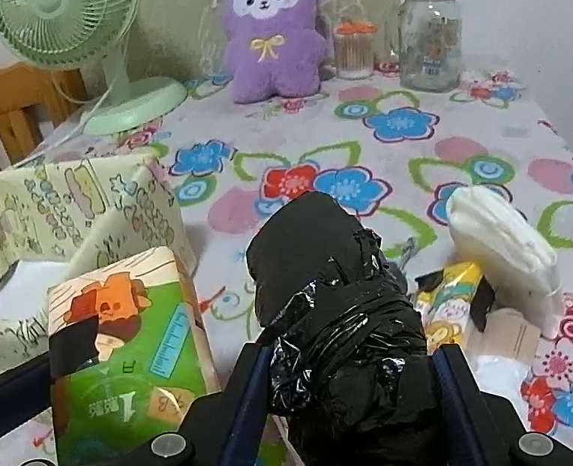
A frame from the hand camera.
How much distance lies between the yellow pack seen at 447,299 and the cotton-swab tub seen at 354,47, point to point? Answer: 47.0 cm.
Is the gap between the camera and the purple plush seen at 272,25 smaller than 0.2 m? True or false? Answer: False.
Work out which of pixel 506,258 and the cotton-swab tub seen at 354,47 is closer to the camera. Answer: Pixel 506,258.
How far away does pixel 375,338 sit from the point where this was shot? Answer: 11.0 cm.
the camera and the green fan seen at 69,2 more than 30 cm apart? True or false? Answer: True.
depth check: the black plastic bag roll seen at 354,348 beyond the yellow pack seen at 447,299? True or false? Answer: False.
